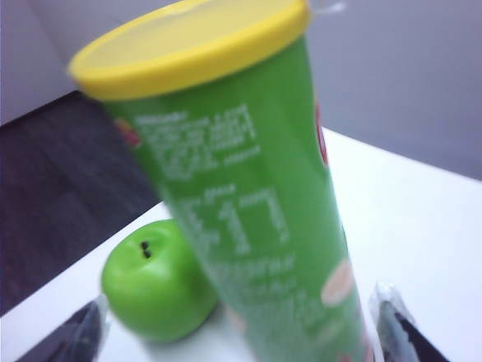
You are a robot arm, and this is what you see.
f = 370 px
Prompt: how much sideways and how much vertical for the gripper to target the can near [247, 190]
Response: Right: 0.002 metres / up: 0.015 metres.

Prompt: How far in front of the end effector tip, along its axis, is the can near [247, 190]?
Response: About 0.031 metres.

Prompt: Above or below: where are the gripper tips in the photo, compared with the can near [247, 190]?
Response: Below.

